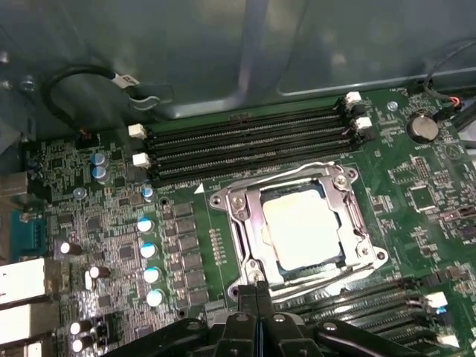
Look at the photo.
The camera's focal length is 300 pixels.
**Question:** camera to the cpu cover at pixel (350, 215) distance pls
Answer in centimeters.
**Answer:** 19 cm

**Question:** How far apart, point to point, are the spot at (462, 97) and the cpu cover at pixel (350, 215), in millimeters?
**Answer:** 167 mm

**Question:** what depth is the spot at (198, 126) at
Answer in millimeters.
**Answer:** 200 mm

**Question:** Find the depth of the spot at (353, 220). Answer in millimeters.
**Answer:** 186 mm

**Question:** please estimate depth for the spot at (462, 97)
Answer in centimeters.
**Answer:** 25 cm

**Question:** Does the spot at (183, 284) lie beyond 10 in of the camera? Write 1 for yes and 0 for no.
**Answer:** 0

